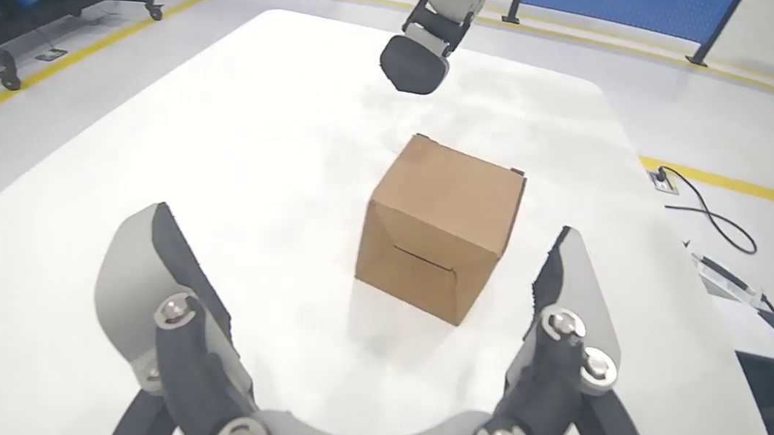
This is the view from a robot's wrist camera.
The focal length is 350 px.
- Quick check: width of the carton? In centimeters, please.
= 7.9
